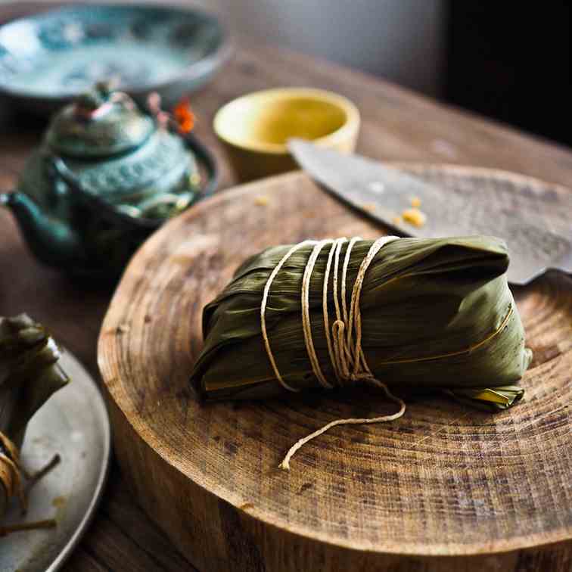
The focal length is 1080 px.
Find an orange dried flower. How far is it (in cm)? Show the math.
Location: (184, 116)
Edges: (182, 98), (186, 132)
Apparent size = √((186 - 182)² + (132 - 98)²) = 34 px
Real size ≈ 1.9 cm
Depth = focal length × real size / apparent size = 1080 × 1.9 / 34 = 60.4 cm
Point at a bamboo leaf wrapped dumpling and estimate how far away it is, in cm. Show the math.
Location: (398, 315)
Edges: (205, 327), (518, 315)
Apparent size = √((518 - 205)² + (327 - 315)²) = 313 px
Real size ≈ 12.9 cm
Depth = focal length × real size / apparent size = 1080 × 12.9 / 313 = 44.5 cm
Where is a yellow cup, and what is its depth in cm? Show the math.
Location: (281, 122)
Edges: (221, 139), (359, 112)
Apparent size = √((359 - 221)² + (139 - 112)²) = 141 px
Real size ≈ 8.4 cm
Depth = focal length × real size / apparent size = 1080 × 8.4 / 141 = 64.3 cm
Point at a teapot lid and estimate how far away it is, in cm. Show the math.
Location: (99, 125)
Edges: (45, 135), (150, 116)
Apparent size = √((150 - 45)² + (135 - 116)²) = 107 px
Real size ≈ 5.4 cm
Depth = focal length × real size / apparent size = 1080 × 5.4 / 107 = 54.5 cm
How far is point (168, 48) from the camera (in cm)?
77.3
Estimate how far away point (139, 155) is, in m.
0.56
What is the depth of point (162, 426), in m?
0.45
